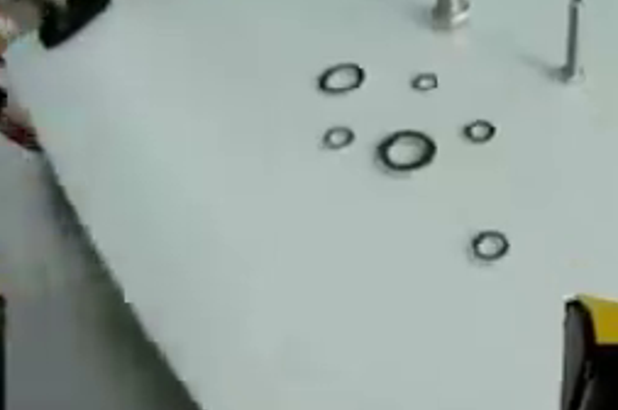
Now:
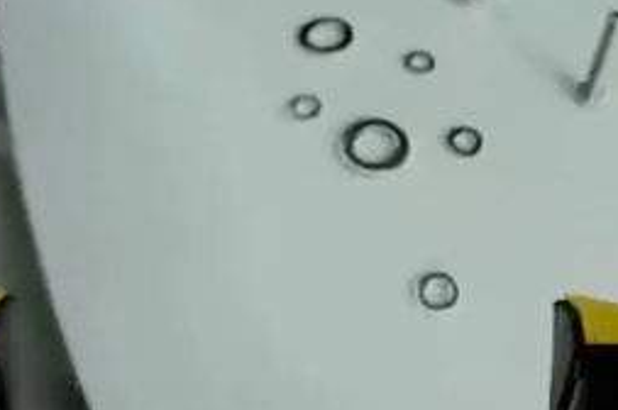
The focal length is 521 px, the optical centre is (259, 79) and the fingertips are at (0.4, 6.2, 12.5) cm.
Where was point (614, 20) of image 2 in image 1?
[576, 4]
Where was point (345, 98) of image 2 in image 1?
[371, 123]
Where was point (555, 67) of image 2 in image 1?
[539, 62]
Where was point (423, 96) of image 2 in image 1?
[436, 106]
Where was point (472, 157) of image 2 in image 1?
[488, 142]
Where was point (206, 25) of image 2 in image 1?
[230, 93]
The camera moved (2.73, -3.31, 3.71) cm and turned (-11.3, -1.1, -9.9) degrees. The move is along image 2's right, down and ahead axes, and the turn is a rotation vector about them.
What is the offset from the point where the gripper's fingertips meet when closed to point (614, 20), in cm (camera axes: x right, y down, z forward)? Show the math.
In image 1: (576, 4)
Lens distortion: too large to triangulate
Depth by eye ≈ 20.2 cm
Right of the camera ≈ 16.6 cm
Down from the camera ≈ -2.8 cm
Offset = (right, down, depth) − fingertips = (16.6, -2.8, 20.2) − (0.4, 6.2, 12.5) = (16.2, -9.0, 7.7) cm
If I closed now, would that point be between the fingertips? no
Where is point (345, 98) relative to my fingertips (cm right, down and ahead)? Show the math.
In image 1: (371, 123)
Lens distortion: small
With the camera's turn undone = (371, 123) rotated by (11.3, 1.1, 9.9) degrees = (381, 40)
Shift in y = 40 − 98 = -58 px
Pixels from centre = 40 − 79 = -39 px
Depth = (focal length × move down − pixels from centre × move ahead) ÷ shift = (521 × (-3.31) − (-39) × 3.71) ÷ (-58) = (-1724.51 − (-144.69)) ÷ (-58) = -1579.82 ÷ (-58) = 27.2 cm
Right of the camera = (x − centre x) × depth ÷ focal length = (345 − 259) × 27.2 ÷ 521 = 4.5 cm
Down from the camera = (y − centre y) × depth ÷ focal length = (98 − 79) × 27.2 ÷ 521 = 1.0 cm
Offset = (right, down, depth) − fingertips = (4.5, 1.0, 27.2) − (0.4, 6.2, 12.5) = (4.1, -5.2, 14.7) cm
If I closed now, would that point be between the fingertips? no
